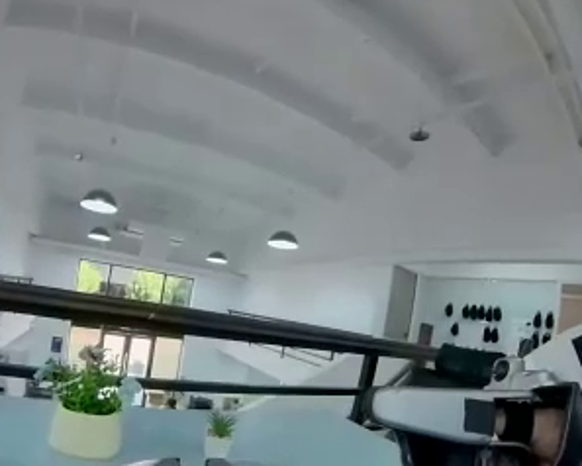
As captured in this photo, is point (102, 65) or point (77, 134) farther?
point (77, 134)

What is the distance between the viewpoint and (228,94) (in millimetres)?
3861

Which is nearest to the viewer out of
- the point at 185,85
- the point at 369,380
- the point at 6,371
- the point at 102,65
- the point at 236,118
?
the point at 6,371

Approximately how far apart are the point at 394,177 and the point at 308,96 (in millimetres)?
2171

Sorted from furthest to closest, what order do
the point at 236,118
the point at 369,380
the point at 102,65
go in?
1. the point at 236,118
2. the point at 102,65
3. the point at 369,380

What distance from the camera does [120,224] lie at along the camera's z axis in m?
6.019

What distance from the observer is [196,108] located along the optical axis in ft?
13.251

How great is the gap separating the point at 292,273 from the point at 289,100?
13.019ft

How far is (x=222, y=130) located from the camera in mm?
4510

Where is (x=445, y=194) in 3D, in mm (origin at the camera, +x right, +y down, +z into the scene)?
(2263, -617, 4535)

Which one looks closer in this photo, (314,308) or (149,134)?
(149,134)

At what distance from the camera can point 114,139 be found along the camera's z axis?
4.306 meters

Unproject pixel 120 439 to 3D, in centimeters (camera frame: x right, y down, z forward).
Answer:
(-26.4, 33.4, 34.8)

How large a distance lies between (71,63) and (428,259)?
537.4 cm

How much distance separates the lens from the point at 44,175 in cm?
468.0

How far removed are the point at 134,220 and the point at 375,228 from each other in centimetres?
497.9

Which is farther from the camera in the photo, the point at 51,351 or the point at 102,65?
the point at 51,351

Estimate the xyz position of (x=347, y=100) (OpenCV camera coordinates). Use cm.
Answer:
(75.8, -167.1, 395.2)

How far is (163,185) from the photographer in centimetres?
571.3

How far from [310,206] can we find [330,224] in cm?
66.0

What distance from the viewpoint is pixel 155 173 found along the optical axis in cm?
532.4

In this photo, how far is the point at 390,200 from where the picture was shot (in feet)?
17.268

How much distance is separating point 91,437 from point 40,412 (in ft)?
0.665
